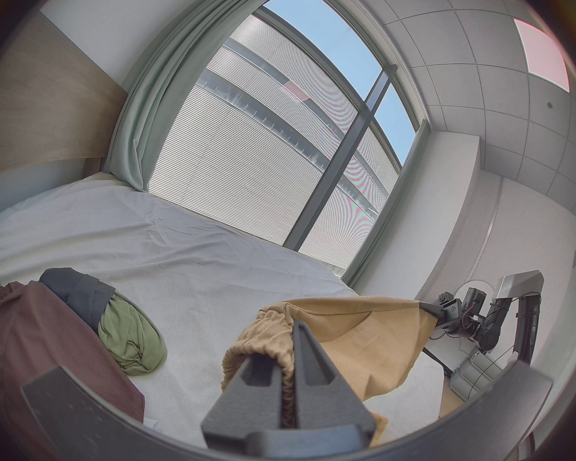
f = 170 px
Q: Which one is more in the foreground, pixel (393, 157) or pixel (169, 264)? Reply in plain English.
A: The nearer to the camera, of pixel (393, 157) and pixel (169, 264), is pixel (169, 264).
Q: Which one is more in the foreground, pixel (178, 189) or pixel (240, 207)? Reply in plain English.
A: The nearer to the camera, of pixel (178, 189) and pixel (240, 207), is pixel (178, 189).
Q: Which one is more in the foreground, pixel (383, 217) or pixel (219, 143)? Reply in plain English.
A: The nearer to the camera, of pixel (383, 217) and pixel (219, 143), is pixel (219, 143).
